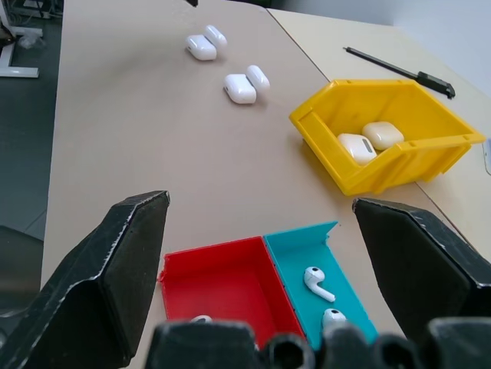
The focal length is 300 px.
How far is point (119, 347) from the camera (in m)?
0.066
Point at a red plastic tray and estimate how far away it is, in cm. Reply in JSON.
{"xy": [229, 280], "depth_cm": 22.8}
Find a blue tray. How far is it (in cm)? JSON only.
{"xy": [299, 249], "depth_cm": 26.3}
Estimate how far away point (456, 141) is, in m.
0.312
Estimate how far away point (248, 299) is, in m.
0.222
